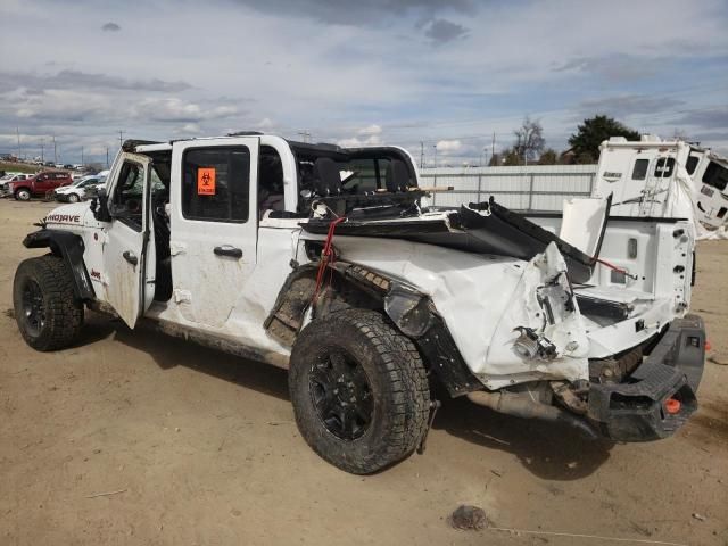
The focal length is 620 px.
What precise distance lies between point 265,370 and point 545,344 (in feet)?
10.2

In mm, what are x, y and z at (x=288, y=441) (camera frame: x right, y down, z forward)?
(-494, 1103, 4023)

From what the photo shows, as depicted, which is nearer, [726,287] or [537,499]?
[537,499]

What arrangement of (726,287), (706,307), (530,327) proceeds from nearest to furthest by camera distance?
(530,327)
(706,307)
(726,287)

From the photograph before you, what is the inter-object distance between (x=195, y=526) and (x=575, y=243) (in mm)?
3449

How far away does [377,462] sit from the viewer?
3389 millimetres

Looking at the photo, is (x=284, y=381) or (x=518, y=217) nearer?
(x=518, y=217)

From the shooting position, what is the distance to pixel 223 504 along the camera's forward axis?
330 cm

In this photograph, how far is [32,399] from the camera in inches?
186

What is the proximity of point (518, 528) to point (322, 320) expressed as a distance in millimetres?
1536

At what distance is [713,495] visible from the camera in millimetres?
3422

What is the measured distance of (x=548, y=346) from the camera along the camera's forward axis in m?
2.93

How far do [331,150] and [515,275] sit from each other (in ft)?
6.89

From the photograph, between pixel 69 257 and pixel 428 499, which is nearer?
pixel 428 499

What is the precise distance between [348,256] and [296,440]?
1290 millimetres

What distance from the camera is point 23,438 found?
4.05 metres

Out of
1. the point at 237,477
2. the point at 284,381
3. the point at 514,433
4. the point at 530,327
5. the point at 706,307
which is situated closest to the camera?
the point at 530,327

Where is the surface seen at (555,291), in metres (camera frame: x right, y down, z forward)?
(0.95, 0.09, 3.04)

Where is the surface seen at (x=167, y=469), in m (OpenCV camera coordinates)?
(-1.17, 1.17, 3.67)

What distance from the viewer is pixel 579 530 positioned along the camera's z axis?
10.2 ft

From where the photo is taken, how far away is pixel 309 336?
12.0 feet

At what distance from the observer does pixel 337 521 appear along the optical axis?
10.4ft

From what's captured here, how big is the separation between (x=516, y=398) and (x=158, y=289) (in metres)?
3.17
